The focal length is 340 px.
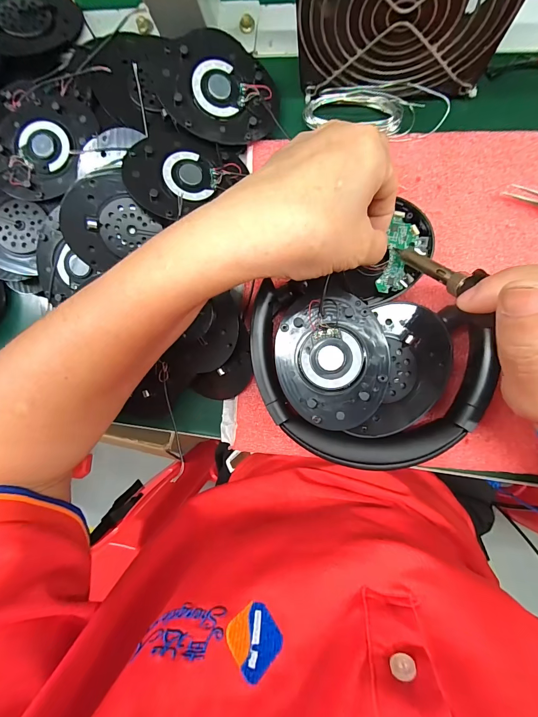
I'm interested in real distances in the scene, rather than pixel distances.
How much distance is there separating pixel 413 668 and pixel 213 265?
207mm

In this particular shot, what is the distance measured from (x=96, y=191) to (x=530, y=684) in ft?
1.220

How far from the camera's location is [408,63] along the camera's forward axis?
217mm

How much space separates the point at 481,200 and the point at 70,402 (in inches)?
11.23

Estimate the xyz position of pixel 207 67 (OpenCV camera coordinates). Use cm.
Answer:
(-4.3, -20.3, 23.4)

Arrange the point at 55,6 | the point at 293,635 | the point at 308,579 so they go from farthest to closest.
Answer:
the point at 55,6
the point at 308,579
the point at 293,635

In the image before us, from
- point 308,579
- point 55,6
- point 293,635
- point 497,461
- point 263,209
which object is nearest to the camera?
point 263,209

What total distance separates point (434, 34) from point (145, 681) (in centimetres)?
36.1

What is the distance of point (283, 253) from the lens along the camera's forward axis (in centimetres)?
14.7

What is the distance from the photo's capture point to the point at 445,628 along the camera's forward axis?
0.185 m

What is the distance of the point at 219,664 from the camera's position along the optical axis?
0.498ft

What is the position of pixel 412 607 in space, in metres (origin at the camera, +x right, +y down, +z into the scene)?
(0.083, 0.145, 0.195)

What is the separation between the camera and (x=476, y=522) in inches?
17.87

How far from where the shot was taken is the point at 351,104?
0.251 m

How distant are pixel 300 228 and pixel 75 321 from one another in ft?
0.361

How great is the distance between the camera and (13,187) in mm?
255

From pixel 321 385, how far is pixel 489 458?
0.430 feet

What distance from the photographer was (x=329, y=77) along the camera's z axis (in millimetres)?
233

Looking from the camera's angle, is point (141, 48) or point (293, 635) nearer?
point (293, 635)

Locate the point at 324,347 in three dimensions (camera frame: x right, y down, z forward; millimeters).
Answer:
(35, -7, 211)

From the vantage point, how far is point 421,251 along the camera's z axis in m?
0.215

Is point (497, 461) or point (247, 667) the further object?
point (497, 461)

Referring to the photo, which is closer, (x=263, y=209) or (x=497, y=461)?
(x=263, y=209)
